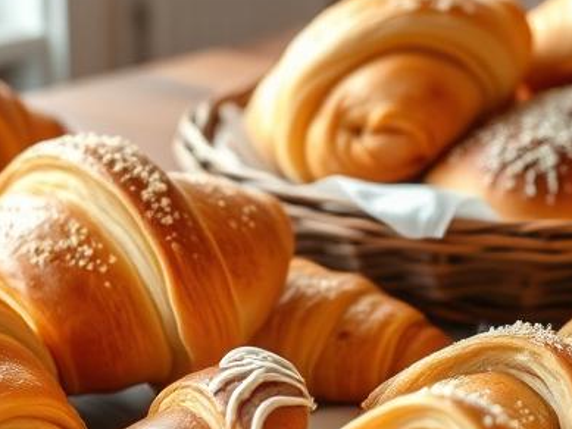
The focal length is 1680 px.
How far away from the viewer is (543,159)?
0.99 m

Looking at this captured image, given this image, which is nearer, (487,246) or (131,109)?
(487,246)

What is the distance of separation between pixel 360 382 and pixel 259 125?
31cm

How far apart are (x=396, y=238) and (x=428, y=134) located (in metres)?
0.10

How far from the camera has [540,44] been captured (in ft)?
3.82

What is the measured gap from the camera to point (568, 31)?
45.2 inches

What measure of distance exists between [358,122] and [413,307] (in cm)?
14

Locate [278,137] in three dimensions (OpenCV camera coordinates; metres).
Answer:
(0.00, -0.05, 1.08)

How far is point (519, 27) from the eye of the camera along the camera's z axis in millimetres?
1080

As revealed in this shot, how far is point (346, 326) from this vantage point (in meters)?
0.85

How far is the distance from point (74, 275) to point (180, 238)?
0.18 ft

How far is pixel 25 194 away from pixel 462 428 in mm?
329

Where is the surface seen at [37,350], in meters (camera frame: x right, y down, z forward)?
(-0.11, 0.06, 0.75)

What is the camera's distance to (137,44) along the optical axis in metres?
2.73

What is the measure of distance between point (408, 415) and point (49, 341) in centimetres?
23

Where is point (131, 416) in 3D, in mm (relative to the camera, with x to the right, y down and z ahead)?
(-78, 102, 843)

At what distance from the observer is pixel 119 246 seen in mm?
804

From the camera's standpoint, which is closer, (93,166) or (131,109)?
(93,166)

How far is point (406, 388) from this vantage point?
692mm

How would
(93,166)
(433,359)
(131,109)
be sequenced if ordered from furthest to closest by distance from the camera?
(131,109)
(93,166)
(433,359)

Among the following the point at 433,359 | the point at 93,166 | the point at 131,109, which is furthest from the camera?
the point at 131,109

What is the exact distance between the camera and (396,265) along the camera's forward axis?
96 centimetres
